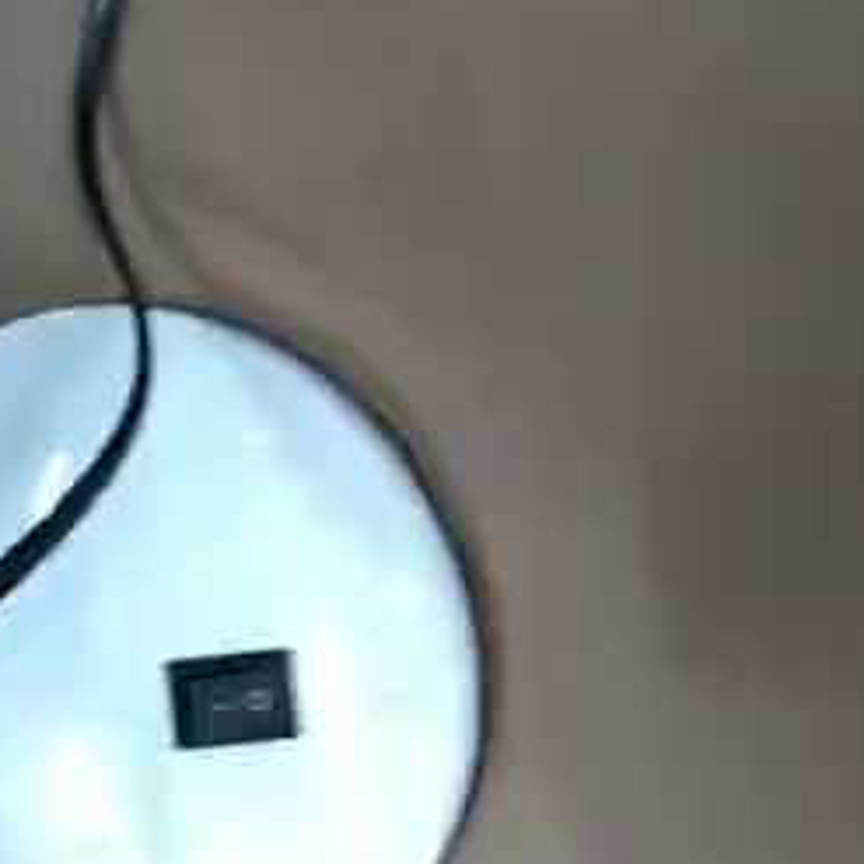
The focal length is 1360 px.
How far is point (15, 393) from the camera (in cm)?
25.8
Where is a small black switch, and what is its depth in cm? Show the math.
Location: (229, 697)
Opposite edges: (226, 654), (236, 741)
Span in the image = √((236 - 226)² + (741 - 654)²) = 88 px
Actual span ≈ 1.6 cm
Distance from the camera = focal length × actual span / span in the image = 1360 × 1.6 / 88 = 24.7 cm
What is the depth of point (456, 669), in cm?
23.1
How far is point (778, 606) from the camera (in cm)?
21.6
